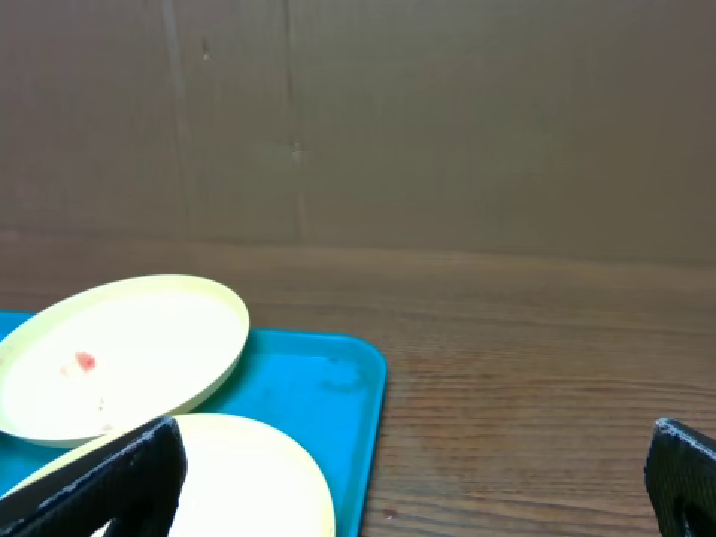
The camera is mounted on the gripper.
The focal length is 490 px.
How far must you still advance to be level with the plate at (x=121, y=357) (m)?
~0.253 meters
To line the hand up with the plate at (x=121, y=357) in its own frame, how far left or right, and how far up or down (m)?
left by 0.240 meters, down by 0.159 meters
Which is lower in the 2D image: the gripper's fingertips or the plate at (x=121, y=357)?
the gripper's fingertips
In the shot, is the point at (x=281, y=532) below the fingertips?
yes
